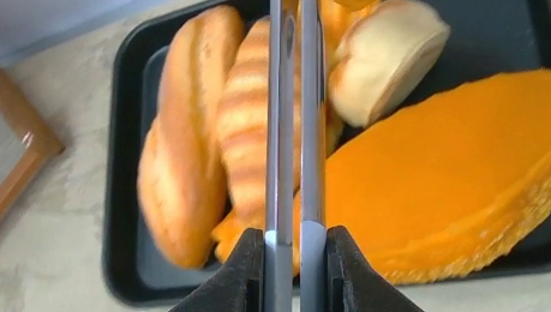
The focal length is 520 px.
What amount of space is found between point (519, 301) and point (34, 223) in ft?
1.336

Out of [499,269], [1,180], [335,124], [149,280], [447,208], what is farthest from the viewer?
[1,180]

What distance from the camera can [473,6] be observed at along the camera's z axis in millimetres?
351

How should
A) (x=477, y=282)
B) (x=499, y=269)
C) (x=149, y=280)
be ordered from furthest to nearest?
(x=149, y=280) > (x=477, y=282) > (x=499, y=269)

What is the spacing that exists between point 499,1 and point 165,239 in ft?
0.921

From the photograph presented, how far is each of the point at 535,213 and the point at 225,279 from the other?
19.8cm

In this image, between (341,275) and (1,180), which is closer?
(341,275)

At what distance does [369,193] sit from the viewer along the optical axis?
0.285m

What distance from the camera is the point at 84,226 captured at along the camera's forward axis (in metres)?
0.451

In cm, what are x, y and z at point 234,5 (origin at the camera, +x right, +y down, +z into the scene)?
(-3.1, -11.8, 41.7)

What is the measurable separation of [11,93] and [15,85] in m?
0.021

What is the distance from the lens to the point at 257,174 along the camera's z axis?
310mm

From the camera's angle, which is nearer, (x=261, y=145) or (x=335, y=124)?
(x=261, y=145)

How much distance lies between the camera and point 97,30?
51.3 centimetres

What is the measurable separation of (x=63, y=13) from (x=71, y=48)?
35 mm

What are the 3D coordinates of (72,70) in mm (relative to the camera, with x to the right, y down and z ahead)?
(-195, -82, 514)

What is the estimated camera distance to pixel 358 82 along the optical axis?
0.307m

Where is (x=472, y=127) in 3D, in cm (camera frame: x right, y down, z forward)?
(10.3, -1.5, 26.7)

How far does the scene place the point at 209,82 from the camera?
0.368m

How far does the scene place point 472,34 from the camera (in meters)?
0.346

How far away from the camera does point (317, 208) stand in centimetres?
12.0

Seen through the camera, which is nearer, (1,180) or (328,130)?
(328,130)

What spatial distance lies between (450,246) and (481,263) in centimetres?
2.3
